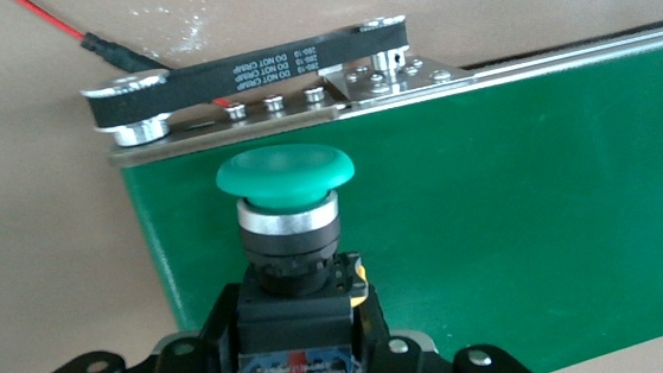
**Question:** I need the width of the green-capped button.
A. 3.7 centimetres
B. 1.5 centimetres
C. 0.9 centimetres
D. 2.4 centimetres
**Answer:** A

